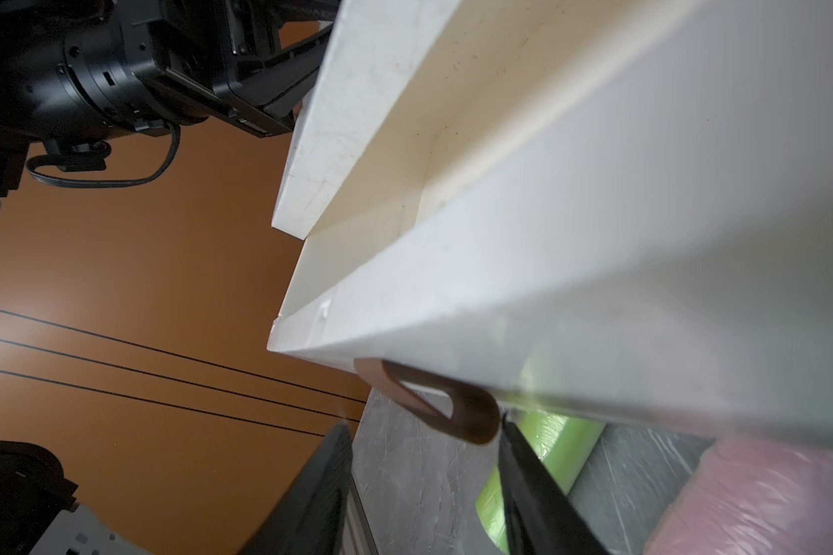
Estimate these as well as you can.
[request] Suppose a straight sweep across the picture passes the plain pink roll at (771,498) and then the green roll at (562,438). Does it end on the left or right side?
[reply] left
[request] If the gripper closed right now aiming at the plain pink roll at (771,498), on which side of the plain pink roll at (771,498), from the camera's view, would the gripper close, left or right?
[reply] left
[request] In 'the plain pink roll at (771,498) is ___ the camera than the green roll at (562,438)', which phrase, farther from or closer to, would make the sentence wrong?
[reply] farther from
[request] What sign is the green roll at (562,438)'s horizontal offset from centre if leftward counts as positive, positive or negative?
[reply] negative
